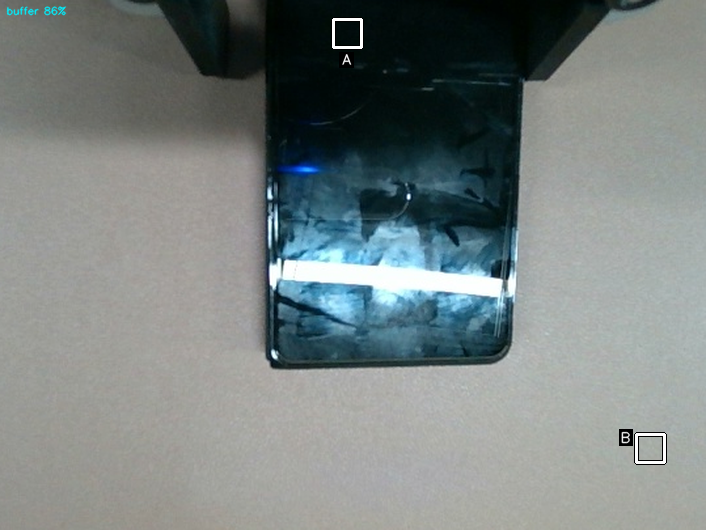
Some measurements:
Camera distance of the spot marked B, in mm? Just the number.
175

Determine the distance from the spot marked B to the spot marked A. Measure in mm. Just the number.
166

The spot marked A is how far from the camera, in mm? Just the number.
132

